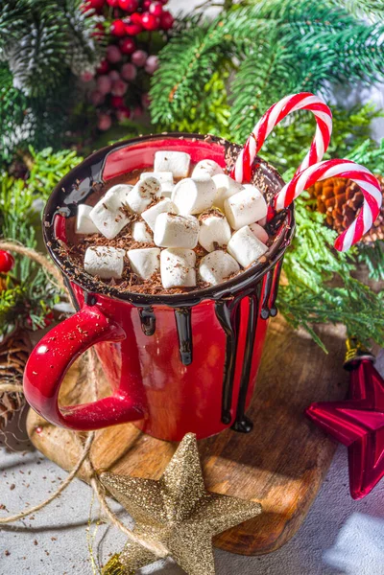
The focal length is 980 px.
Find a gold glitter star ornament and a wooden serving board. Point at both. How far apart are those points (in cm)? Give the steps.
Gold glitter star ornament: at (176, 514), depth: about 35.3 cm
Wooden serving board: at (229, 452), depth: about 38.4 cm
Gap across the image: about 2.7 cm
Depth gap = 38.4 - 35.3 = 3.1 cm
Total distance = sqrt(gap across the image^2 + depth gap^2) = sqrt(2.7^2 + 3.1^2) = 4.1 cm
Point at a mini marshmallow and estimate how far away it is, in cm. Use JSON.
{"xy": [111, 211], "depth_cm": 35.7}
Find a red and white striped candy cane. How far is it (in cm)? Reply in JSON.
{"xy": [274, 120], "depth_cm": 36.1}
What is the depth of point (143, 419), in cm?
38.7
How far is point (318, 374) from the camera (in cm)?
41.0
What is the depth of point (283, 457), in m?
0.381
